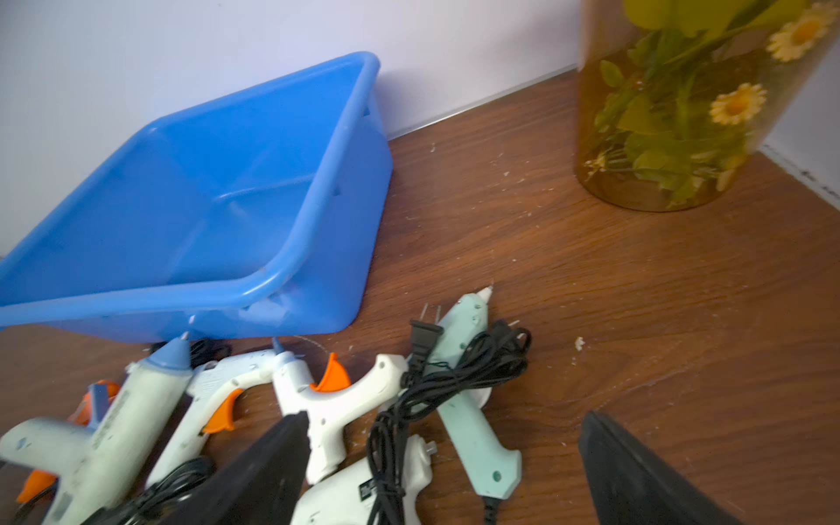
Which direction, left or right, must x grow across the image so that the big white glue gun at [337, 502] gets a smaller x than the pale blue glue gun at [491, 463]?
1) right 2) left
1)

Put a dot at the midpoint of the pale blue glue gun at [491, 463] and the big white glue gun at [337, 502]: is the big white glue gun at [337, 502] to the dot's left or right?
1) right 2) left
2)

